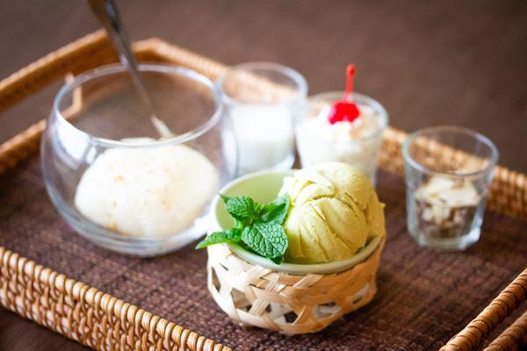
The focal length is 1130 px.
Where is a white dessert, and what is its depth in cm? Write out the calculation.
Location: (147, 189)
Edges: (75, 196), (219, 181)
Size in pixels = √((219 − 75)² + (196 − 181)²) = 145 px
Physical size ≈ 8.1 cm
Distance from the camera = focal length × physical size ÷ size in pixels = 1130 × 8.1 ÷ 145 = 63.1 cm
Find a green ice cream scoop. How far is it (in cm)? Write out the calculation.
Location: (330, 213)
Edges: (292, 262), (362, 173)
Size in pixels = √((362 − 292)² + (262 − 173)²) = 113 px
Physical size ≈ 5.8 cm
Distance from the camera = focal length × physical size ÷ size in pixels = 1130 × 5.8 ÷ 113 = 58.0 cm
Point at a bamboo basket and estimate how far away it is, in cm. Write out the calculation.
Location: (288, 292)
Edges: (209, 289), (374, 294)
Size in pixels = √((374 − 209)² + (294 − 289)²) = 165 px
Physical size ≈ 8.4 cm
Distance from the camera = focal length × physical size ÷ size in pixels = 1130 × 8.4 ÷ 165 = 57.5 cm
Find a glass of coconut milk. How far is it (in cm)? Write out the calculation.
Location: (263, 112)
Edges: (260, 62), (267, 168)
Size in pixels = √((267 − 260)² + (168 − 62)²) = 106 px
Physical size ≈ 6.8 cm
Distance from the camera = focal length × physical size ÷ size in pixels = 1130 × 6.8 ÷ 106 = 72.5 cm
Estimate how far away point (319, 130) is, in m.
0.685
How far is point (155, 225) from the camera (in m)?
0.632
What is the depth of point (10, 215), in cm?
68.3
